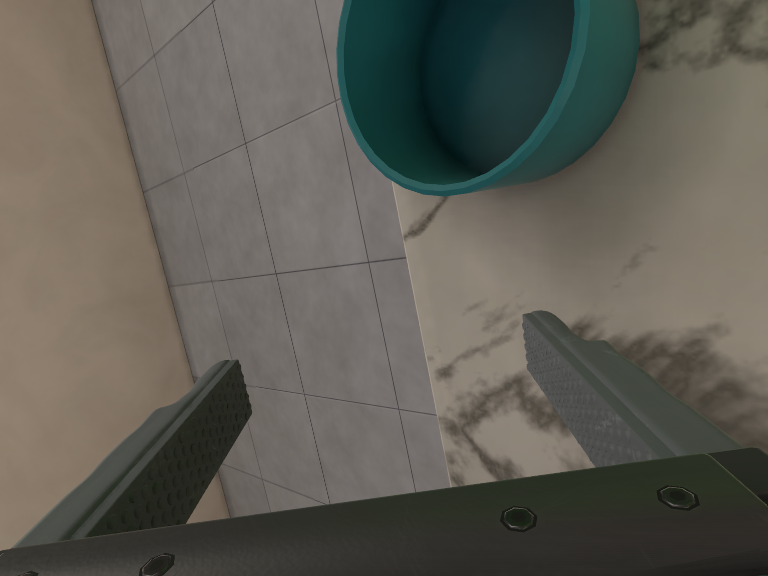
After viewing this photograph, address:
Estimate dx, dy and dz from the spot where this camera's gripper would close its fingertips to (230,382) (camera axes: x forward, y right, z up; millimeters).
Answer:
(-11, -56, -5)

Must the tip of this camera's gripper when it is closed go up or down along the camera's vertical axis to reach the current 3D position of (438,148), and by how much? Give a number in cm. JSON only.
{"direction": "up", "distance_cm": 9.5}

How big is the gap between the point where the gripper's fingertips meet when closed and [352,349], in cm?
146.6

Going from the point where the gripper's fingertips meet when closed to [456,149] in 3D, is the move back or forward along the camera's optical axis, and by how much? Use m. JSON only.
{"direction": "forward", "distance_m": 0.032}

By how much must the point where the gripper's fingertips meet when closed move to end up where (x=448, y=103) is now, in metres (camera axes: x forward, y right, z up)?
(0.030, 0.030, 0.114)

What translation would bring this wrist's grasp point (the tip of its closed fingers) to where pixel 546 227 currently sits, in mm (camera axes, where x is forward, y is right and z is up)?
(18, 70, 56)

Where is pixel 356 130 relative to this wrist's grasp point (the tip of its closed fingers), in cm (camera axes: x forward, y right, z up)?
(0.1, -1.0, 9.2)

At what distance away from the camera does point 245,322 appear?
6.719 ft

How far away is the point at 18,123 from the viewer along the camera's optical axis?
200.9 cm

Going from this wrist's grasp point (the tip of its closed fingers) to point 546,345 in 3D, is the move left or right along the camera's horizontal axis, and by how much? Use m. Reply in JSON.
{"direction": "right", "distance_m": 0.051}

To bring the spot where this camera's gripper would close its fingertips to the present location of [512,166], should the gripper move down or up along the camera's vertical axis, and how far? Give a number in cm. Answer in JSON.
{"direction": "up", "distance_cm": 6.8}

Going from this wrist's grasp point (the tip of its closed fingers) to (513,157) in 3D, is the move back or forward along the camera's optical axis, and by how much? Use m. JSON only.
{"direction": "back", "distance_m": 0.037}

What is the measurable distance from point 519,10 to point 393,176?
84 millimetres

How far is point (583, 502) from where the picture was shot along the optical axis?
0.207 ft

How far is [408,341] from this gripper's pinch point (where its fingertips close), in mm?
1281

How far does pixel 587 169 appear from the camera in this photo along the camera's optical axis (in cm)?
18.5

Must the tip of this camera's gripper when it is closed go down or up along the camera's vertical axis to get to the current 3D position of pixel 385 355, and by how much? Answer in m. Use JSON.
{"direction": "down", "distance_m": 0.192}

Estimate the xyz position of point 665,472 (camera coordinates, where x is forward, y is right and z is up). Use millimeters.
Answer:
(66, 40, -26)

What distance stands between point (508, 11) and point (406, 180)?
0.082 m

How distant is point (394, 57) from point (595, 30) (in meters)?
0.095
